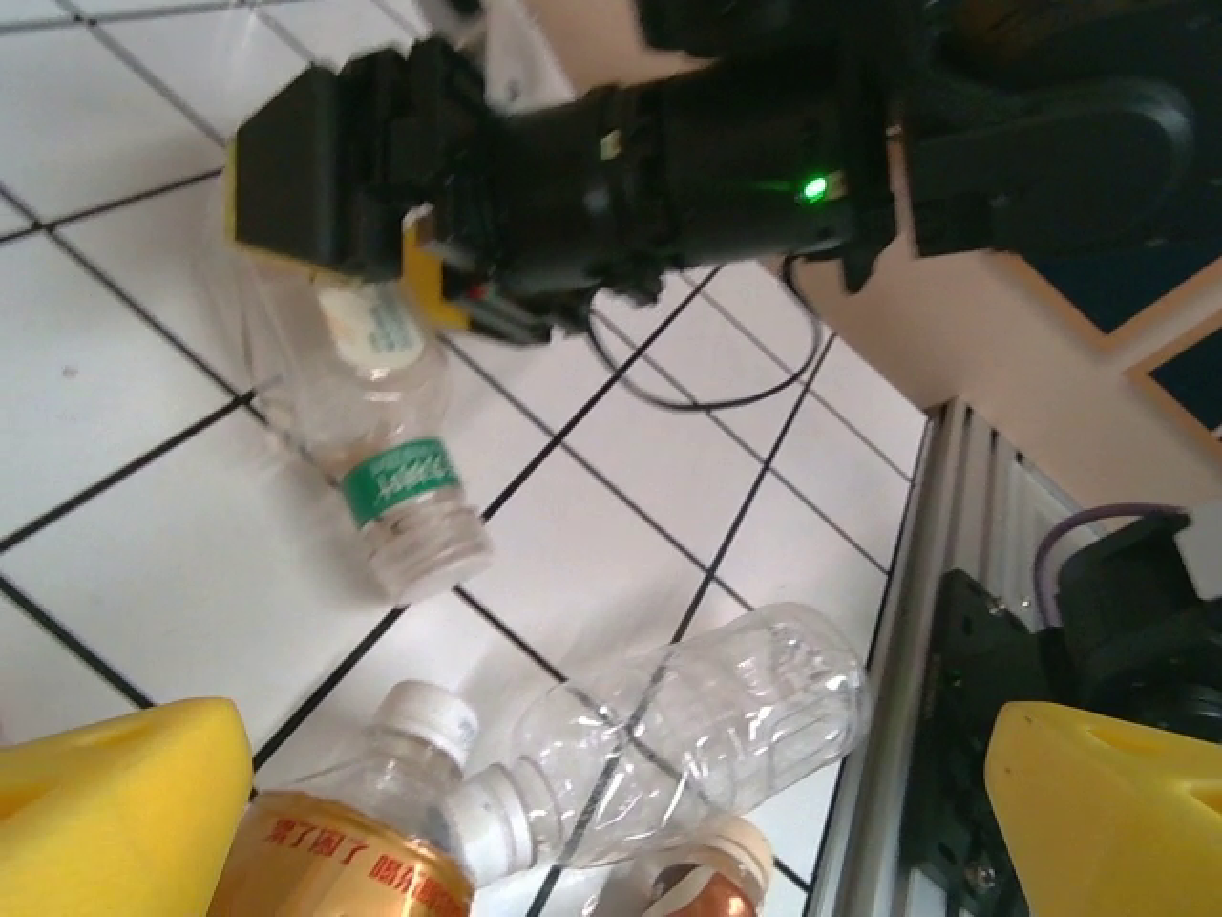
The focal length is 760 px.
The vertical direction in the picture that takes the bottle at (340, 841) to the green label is up.
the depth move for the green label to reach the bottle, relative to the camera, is closer
